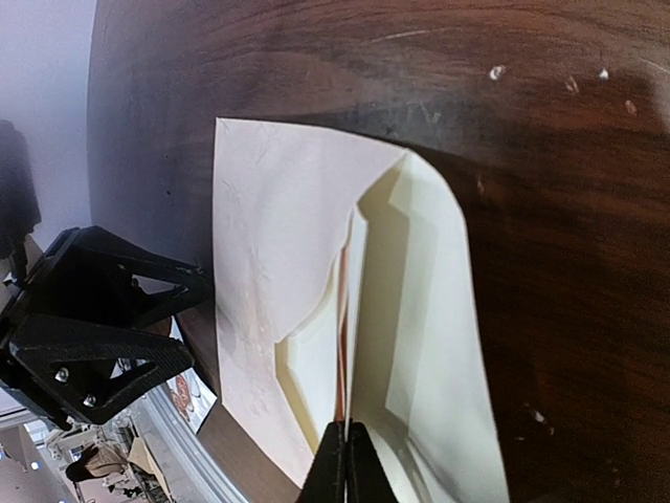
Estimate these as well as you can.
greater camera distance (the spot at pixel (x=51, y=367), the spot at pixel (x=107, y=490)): spot at pixel (x=107, y=490)
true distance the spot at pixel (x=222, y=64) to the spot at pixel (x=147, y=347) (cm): 12
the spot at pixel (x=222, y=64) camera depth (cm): 13
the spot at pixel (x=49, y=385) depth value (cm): 11
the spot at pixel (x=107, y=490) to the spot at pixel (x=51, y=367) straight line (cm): 430
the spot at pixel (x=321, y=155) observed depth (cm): 10
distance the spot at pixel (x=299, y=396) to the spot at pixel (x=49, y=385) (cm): 12
